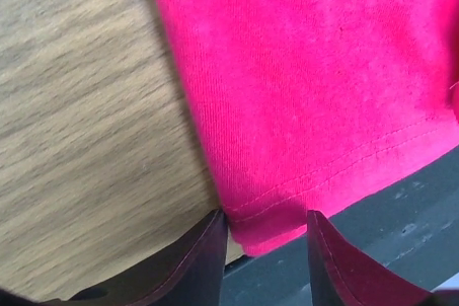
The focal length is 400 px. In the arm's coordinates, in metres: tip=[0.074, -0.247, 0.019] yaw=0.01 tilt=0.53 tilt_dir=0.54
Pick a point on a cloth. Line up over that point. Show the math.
Cloth: at (343, 50)
Spot straight below the gripper: (265, 219)
Error right in the image ~ 0.033 m
Error up in the image ~ 0.058 m
Image right, in the arm's axes = (cos(yaw), sin(yaw)) = (cos(0.01), sin(0.01)) = (1.000, 0.010)
Image up, in the arm's axes = (-sin(yaw), cos(yaw)) = (-0.010, 1.000)
Move = error right * image right + error up * image up = 0.033 * (1.000, 0.010) + 0.058 * (-0.010, 1.000) = (0.032, 0.058) m
Goal = tip + move = (0.074, -0.247) + (0.032, 0.058) = (0.106, -0.189) m
Distance to move = sqrt(0.032**2 + 0.058**2) = 0.066 m
Lined up before moving (within 0.02 m)? 0.066 >= 0.02, so no
